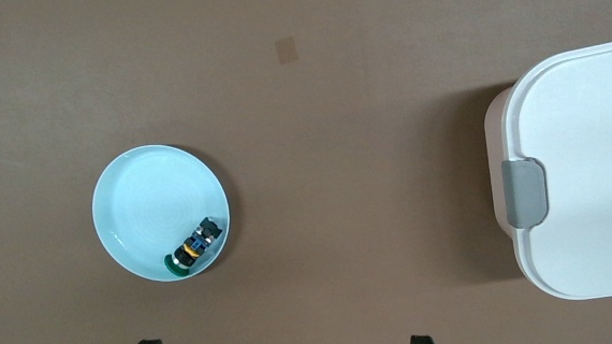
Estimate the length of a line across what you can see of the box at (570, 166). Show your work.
True size: about 23.5 cm
Opposite edges: (570, 51), (570, 299)
Apparent size = 299 - 51 = 248 px
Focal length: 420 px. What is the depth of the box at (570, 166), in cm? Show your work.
Distance from the camera = focal length * true size / apparent size = 420 * 23.5 / 248 = 39.8 cm
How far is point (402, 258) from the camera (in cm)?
56.4
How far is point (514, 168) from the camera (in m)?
0.383
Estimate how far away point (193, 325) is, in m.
0.598
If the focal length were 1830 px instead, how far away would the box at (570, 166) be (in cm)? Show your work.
Distance from the camera = focal length * true size / apparent size = 1830 * 23.5 / 248 = 173.4 cm
